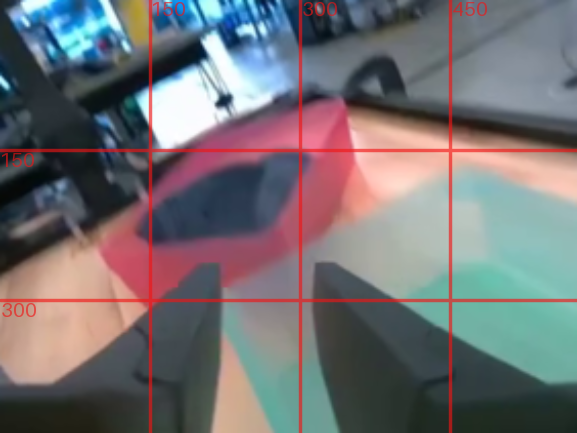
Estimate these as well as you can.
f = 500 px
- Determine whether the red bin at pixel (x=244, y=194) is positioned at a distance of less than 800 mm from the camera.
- Yes.
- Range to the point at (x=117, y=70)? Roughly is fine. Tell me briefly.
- The depth is 955 mm.
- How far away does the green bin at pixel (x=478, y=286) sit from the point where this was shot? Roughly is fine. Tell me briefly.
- It's roughly 344 mm from the lens.
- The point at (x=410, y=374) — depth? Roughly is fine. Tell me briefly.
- It's roughly 67 mm from the lens.
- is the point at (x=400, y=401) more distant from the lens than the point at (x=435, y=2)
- No.
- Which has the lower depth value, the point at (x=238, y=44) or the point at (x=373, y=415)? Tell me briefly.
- The closer one is the point at (x=373, y=415).
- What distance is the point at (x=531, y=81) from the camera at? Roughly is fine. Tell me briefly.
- That's 2465 mm.
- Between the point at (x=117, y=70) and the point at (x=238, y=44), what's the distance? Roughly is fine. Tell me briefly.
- 4093 mm
